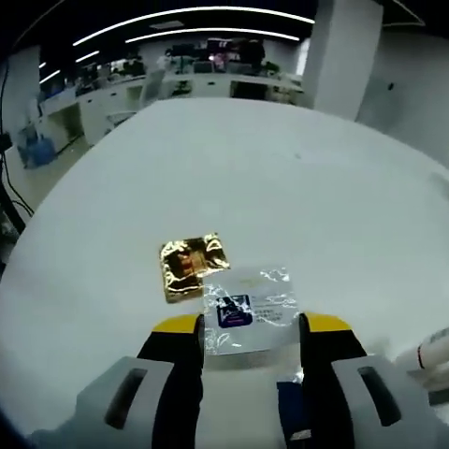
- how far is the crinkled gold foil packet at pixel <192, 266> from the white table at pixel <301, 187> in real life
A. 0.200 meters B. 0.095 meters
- A
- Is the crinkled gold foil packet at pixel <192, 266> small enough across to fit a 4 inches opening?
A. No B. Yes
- B
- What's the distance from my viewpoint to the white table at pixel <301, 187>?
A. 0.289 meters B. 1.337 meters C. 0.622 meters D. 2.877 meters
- A
